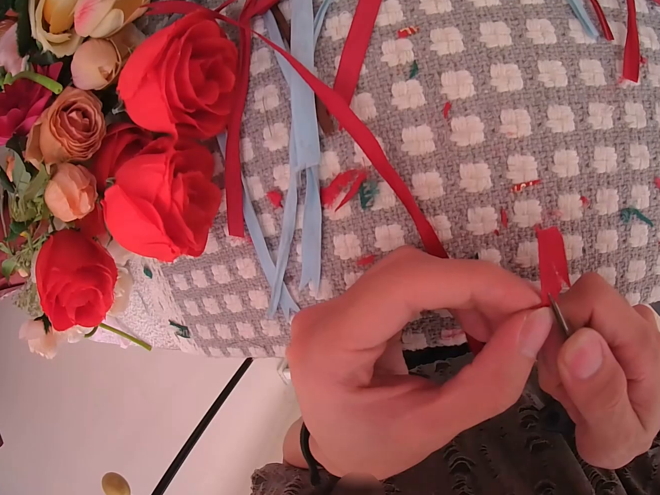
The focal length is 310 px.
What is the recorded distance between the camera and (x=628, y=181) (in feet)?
0.277

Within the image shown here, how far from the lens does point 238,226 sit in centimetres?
15.0

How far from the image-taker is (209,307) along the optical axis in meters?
0.192

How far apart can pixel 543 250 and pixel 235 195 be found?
13.2cm

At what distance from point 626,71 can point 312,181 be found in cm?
15.0

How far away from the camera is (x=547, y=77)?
85 millimetres

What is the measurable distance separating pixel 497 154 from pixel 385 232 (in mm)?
59

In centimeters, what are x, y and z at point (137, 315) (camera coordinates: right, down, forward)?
(-18.6, 6.1, 24.4)

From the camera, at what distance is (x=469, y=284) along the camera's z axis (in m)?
0.078

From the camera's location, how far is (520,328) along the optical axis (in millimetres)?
72

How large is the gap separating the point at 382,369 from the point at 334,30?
15.4cm

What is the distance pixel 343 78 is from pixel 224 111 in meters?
0.055

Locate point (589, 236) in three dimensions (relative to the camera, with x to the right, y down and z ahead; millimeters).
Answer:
(115, -6, 101)

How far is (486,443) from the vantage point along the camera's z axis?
20.1 centimetres

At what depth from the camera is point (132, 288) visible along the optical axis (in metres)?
0.229

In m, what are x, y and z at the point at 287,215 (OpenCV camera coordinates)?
(-0.020, -0.015, 0.141)

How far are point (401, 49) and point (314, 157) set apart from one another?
58 mm

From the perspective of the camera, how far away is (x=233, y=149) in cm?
13.6
